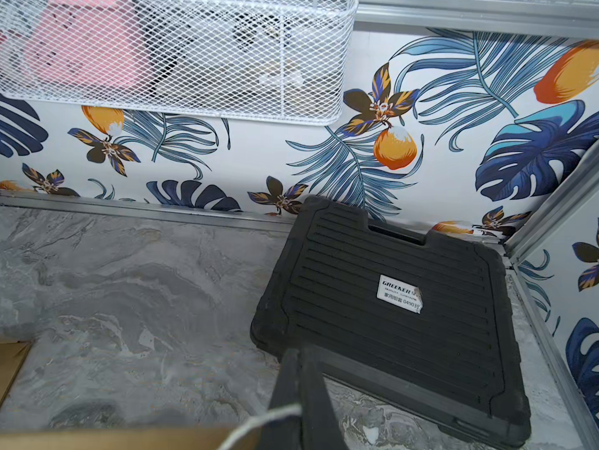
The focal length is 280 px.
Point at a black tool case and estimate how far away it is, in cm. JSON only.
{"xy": [437, 360], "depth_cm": 38.4}
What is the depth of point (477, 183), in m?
0.54
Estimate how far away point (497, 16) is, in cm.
33.0
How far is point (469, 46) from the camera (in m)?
0.37
